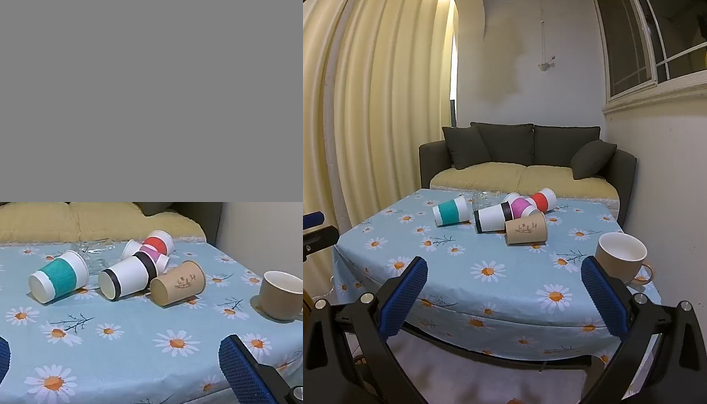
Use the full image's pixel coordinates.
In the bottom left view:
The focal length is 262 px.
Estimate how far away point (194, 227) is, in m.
1.175
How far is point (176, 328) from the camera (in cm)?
40.2
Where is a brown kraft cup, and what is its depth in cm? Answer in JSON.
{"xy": [177, 283], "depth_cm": 44.8}
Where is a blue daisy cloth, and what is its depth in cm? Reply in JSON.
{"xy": [73, 334], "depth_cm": 37.4}
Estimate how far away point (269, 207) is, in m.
0.881
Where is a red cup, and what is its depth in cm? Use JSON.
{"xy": [156, 244], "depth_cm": 61.0}
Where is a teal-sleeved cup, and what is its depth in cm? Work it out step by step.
Position in the image: (59, 282)
Opposite edges: (31, 293), (84, 263)
Size in pixels = sqrt((84 - 31)^2 + (293 - 263)^2) = 61 px
Actual size ≈ 11.0 cm
Distance = focal length * actual size / size in pixels = 262 * 11.0 / 61 = 47.2 cm
